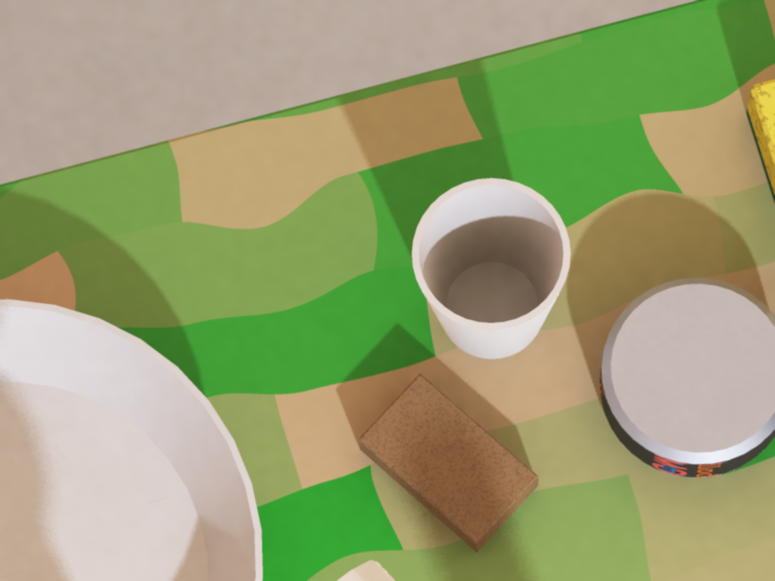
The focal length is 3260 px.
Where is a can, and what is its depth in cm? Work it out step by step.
Position in the image: (692, 377)
Opposite edges: (687, 278), (687, 476)
Span in the image = 476 − 278 = 198 px
Actual span ≈ 8.8 cm
Distance from the camera = focal length × actual span ÷ span in the image = 3260 × 8.8 ÷ 198 = 144.9 cm
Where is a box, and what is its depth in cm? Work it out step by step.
Position in the image: (448, 462)
Opposite edges: (387, 408), (509, 516)
Span in the image = √((509 − 387)² + (516 − 408)²) = 163 px
Actual span ≈ 7.2 cm
Distance from the camera = focal length × actual span ÷ span in the image = 3260 × 7.2 ÷ 163 = 144.0 cm
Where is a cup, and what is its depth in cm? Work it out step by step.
Position in the image: (491, 264)
Opposite edges: (447, 334), (527, 186)
Span in the image = √((527 − 447)² + (334 − 186)²) = 168 px
Actual span ≈ 7.8 cm
Distance from the camera = focal length × actual span ÷ span in the image = 3260 × 7.8 ÷ 168 = 151.4 cm
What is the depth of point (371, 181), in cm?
150.0
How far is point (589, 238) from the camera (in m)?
1.489
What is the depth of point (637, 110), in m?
1.505
